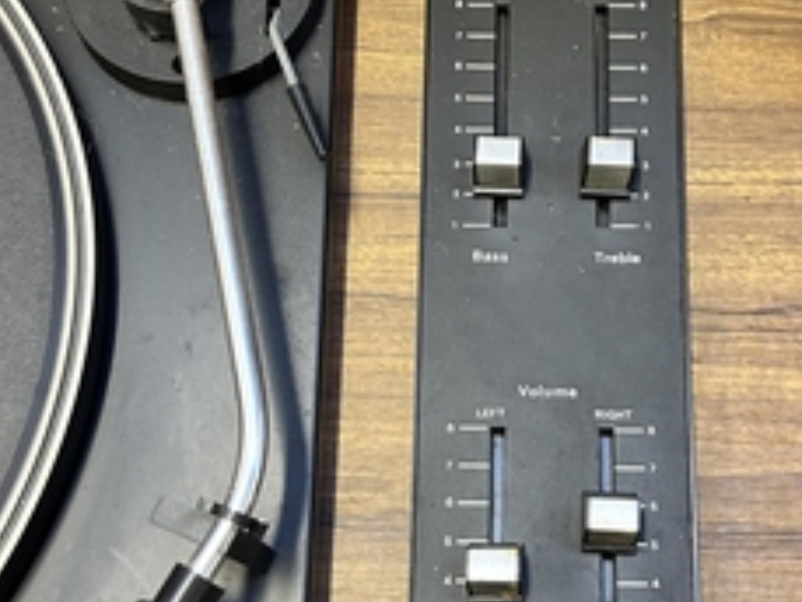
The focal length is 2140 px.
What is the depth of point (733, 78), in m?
0.578
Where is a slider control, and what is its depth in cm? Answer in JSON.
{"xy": [499, 141], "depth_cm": 54.3}
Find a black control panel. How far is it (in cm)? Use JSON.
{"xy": [555, 481], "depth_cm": 52.5}
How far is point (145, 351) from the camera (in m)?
0.533
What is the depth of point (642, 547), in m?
0.519
